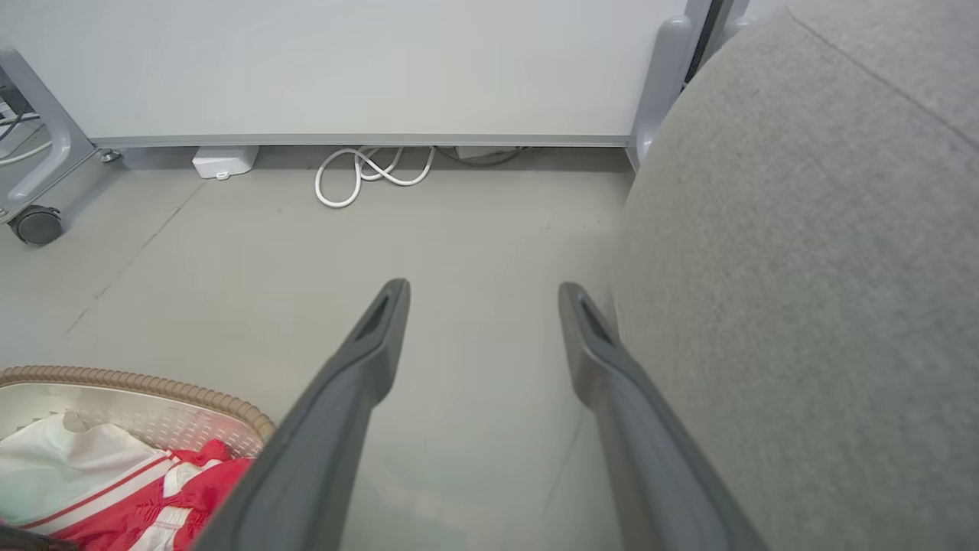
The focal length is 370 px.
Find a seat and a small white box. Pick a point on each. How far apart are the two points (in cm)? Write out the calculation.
Seat: pixel (803, 267), depth ≈ 12.5 cm
Small white box: pixel (222, 161), depth ≈ 64.6 cm
Gap in the image plane ≈ 60.7 cm
Depth gap = 64.6 - 12.5 = 52.1 cm
Straight-line distance = √(gap in the image plane² + depth gap²) = √(60.7² + 52.1²) = 80.0 cm
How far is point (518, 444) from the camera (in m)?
0.37
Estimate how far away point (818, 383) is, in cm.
11.1
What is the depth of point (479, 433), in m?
0.37
